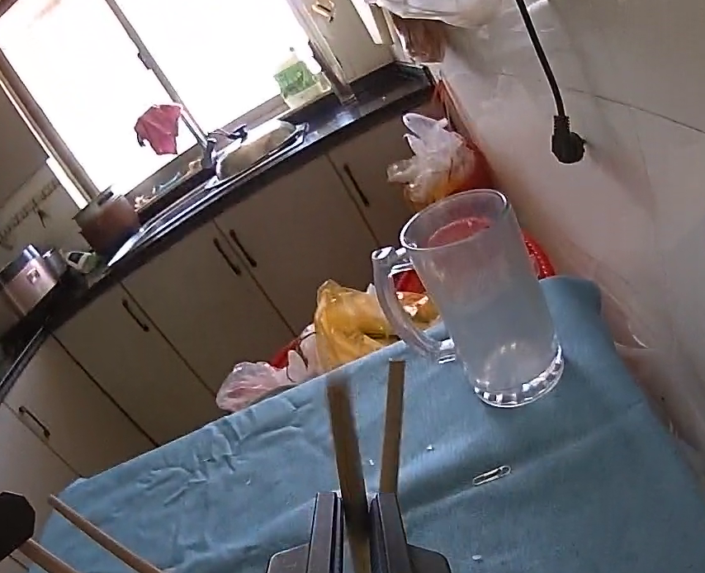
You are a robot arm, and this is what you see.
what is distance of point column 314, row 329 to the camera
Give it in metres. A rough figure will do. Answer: About 0.87 metres
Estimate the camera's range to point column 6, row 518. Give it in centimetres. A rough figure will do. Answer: About 13 centimetres
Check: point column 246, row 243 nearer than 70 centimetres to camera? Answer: Nope
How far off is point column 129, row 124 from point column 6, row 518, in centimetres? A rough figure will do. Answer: About 205 centimetres
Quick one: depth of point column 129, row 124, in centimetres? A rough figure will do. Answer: About 187 centimetres
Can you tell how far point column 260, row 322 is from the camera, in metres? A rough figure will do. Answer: About 1.55 metres
